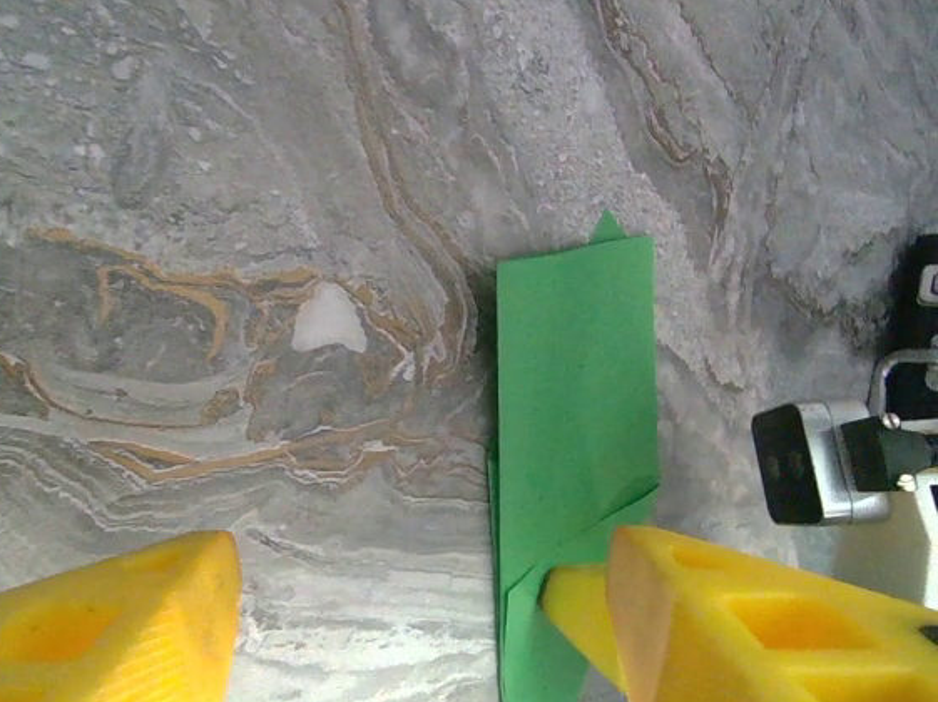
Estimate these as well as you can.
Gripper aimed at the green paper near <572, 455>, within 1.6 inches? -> No.
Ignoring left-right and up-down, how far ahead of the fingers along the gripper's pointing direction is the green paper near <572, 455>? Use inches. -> 4.6 inches.
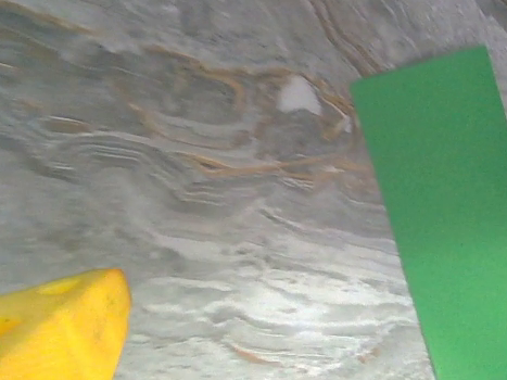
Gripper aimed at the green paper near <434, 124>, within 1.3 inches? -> No.
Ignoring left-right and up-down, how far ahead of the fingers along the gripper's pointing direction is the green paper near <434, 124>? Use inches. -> 5.7 inches.
